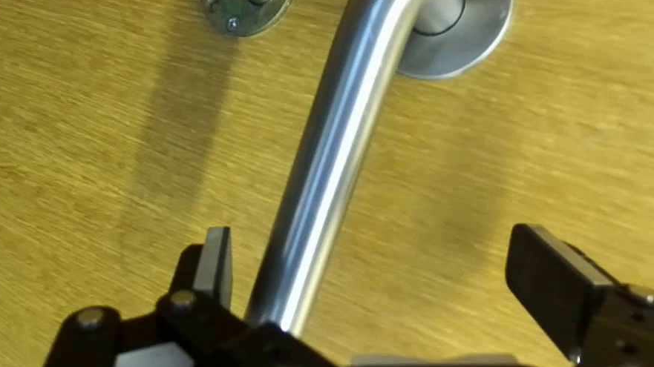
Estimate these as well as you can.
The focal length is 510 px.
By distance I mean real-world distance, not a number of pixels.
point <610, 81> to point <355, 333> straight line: 121 millimeters.
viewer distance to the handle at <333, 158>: 140 millimeters.
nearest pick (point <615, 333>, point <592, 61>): Point <615, 333>.
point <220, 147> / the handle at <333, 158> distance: 96 millimeters.
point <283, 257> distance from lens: 144 millimeters.
